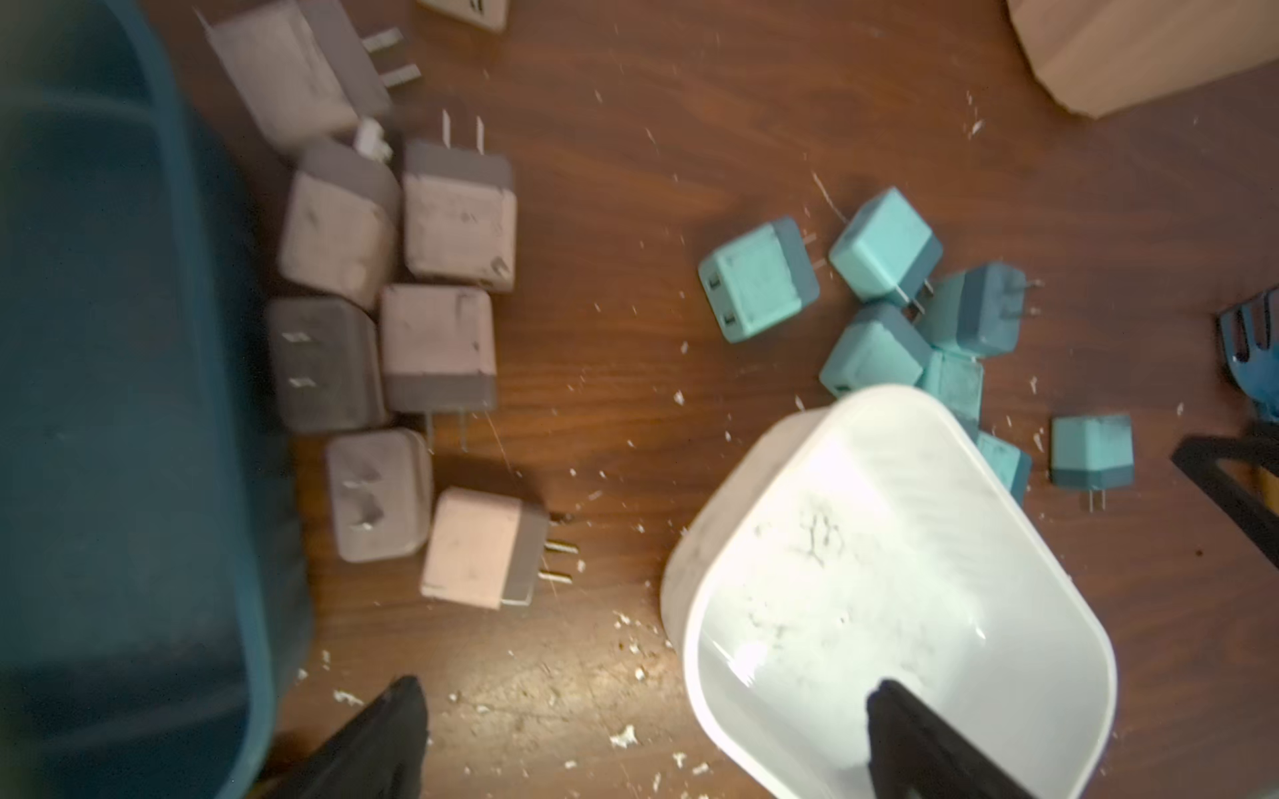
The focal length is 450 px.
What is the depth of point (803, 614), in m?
0.26
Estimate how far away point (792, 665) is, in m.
0.26
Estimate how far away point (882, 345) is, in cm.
23.0
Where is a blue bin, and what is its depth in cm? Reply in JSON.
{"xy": [157, 603], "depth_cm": 17.0}
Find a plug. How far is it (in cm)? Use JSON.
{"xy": [757, 275], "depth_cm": 20.8}
